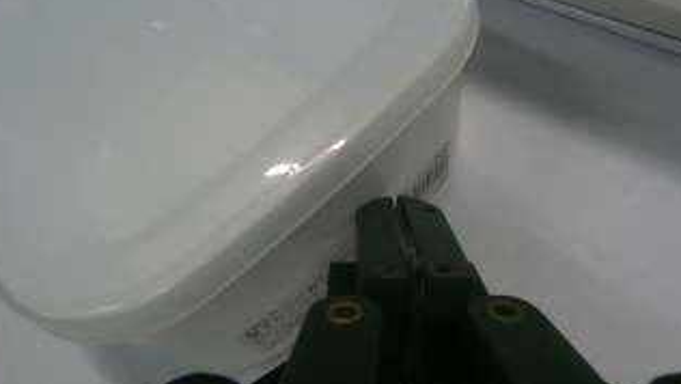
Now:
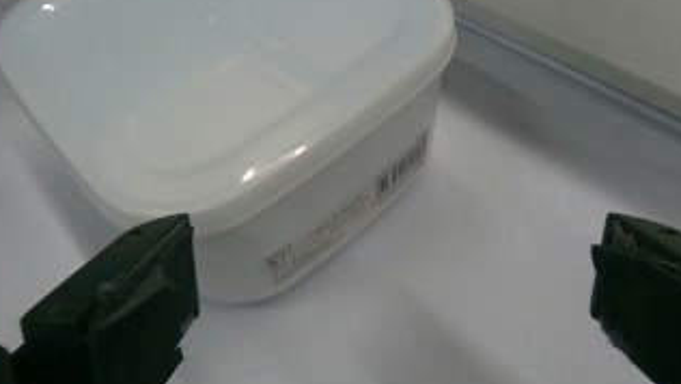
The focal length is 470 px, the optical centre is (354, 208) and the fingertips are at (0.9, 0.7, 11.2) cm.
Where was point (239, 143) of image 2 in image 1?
[214, 177]
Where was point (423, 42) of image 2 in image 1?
[439, 22]
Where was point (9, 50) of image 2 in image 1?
out of view
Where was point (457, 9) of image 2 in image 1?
out of view
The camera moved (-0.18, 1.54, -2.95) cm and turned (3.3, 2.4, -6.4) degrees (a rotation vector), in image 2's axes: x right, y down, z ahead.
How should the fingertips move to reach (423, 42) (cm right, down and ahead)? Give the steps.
In image 1: (439, 22)
Lens distortion: small
With the camera's turn undone = (439, 22) rotated by (-3.3, -2.4, 6.4) degrees = (435, 63)
Parallax in y = 63 − 42 = 21 px
Pixels from centre = 63 − 208 = -145 px
Depth = (focal length × move down − pixels from centre × move ahead) ÷ parallax = (470 × 1.54 − (-145) × (-2.95)) ÷ 21 = (723.8 − 427.75) ÷ 21 = 296.05 ÷ 21 = 14.1 cm
Right of the camera = (x − centre x) × depth ÷ focal length = (423 − 354) × 14.1 ÷ 470 = 2.1 cm
Down from the camera = (y − centre y) × depth ÷ focal length = (42 − 208) × 14.1 ÷ 470 = -5.0 cm
Offset = (right, down, depth) − fingertips = (2.1, -5.0, 14.1) − (0.9, 0.7, 11.2) = (1.2, -5.7, 2.9) cm
Between the fingers? no
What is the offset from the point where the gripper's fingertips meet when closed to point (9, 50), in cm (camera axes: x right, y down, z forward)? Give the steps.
In image 1: out of view, so can't triangulate
Depth by eye ≈ 14.4 cm
Right of the camera = (x − centre x) × depth ÷ focal length = (9 − 354) × 14.4 ÷ 470 = -10.6 cm
Down from the camera = (y − centre y) × depth ÷ focal length = (50 − 208) × 14.4 ÷ 470 = -4.8 cm
Offset = (right, down, depth) − fingertips = (-10.6, -4.8, 14.4) − (0.9, 0.7, 11.2) = (-11.5, -5.5, 3.2) cm
Between the fingers? no
